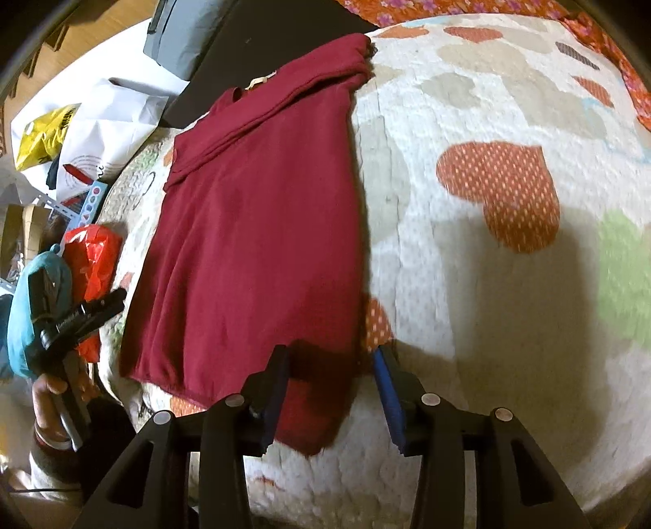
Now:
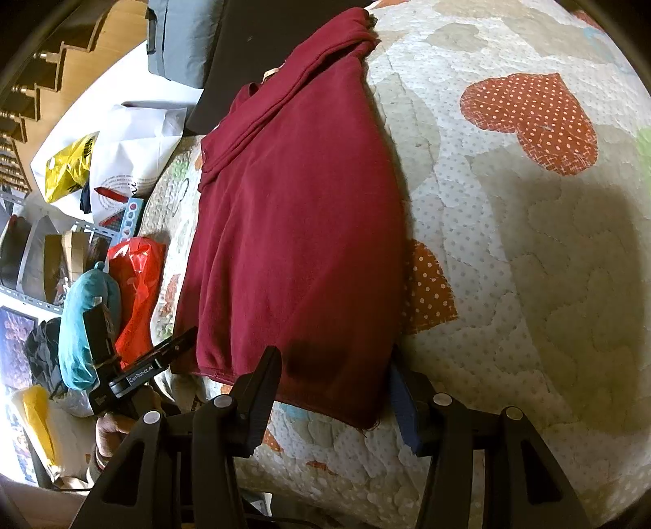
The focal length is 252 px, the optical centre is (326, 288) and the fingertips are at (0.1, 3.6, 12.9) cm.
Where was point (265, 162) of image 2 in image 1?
[236, 181]
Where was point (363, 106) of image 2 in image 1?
[343, 146]
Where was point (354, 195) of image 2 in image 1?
[318, 242]
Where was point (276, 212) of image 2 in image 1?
[242, 238]
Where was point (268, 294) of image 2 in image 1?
[225, 320]
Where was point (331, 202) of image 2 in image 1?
[295, 245]
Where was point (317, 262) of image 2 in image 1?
[277, 297]
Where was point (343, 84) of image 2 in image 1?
[328, 117]
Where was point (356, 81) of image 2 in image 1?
[341, 117]
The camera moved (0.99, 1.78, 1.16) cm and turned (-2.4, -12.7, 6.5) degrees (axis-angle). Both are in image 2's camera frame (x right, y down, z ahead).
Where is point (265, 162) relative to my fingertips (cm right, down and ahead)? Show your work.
Match in image 1: (236, 181)
Lens distortion: too large to triangulate
Depth ≈ 22.7 cm
Right of the camera ≈ -6.2 cm
Down from the camera ≈ -12.7 cm
From the fingertips = (right, down, depth) - fingertips = (-6.2, -12.7, 22.7) - (0.1, 3.6, 12.9) = (-6.3, -16.3, 9.8) cm
If I closed now, would that point be between the fingertips? no
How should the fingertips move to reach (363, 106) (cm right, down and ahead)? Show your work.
Match in image 1: (343, 146)
Lens distortion: too large to triangulate
Depth ≈ 15.6 cm
Right of the camera ≈ 2.9 cm
Down from the camera ≈ -14.0 cm
From the fingertips = (right, down, depth) - fingertips = (2.9, -14.0, 15.6) - (0.1, 3.6, 12.9) = (2.8, -17.6, 2.7) cm
If I closed now, would that point be between the fingertips? no
